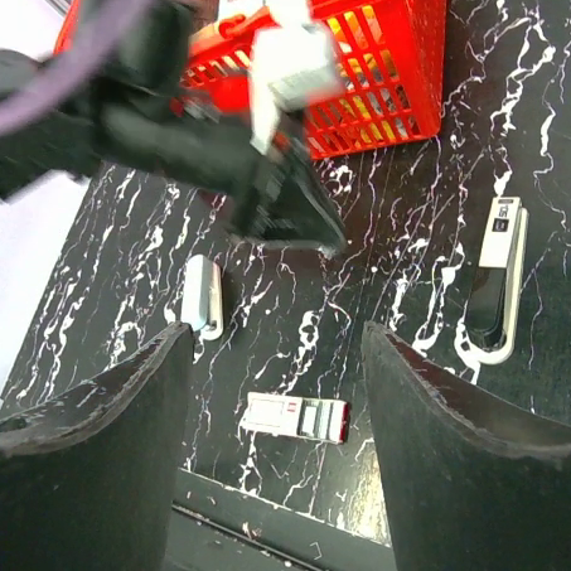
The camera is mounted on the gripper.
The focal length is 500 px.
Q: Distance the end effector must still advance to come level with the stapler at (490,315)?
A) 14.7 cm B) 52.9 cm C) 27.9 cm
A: A
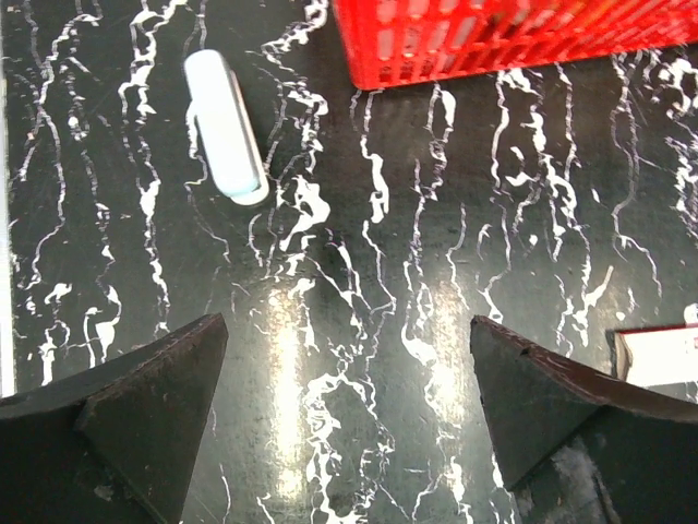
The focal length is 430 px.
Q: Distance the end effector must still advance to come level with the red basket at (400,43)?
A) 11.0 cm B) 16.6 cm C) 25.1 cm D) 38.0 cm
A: B
